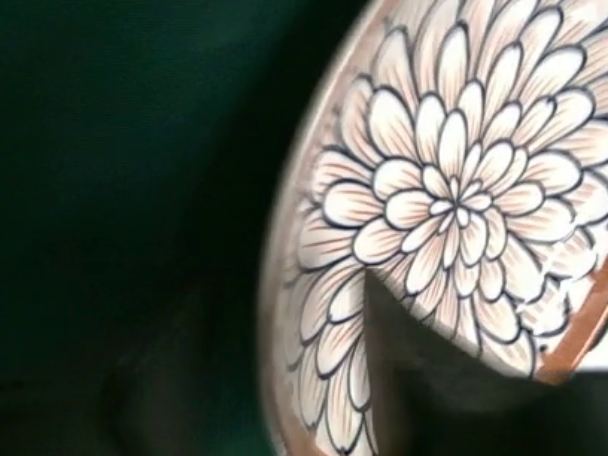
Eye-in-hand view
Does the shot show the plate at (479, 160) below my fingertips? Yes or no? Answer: No
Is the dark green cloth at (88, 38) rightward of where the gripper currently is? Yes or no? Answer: No
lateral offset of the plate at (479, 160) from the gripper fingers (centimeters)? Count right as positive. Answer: +6.6
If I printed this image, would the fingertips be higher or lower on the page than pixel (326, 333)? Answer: Higher
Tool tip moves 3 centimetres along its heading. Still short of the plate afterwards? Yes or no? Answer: Yes
